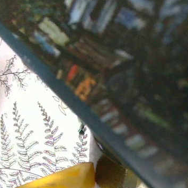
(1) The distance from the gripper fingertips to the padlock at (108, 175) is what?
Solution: 1.1 centimetres
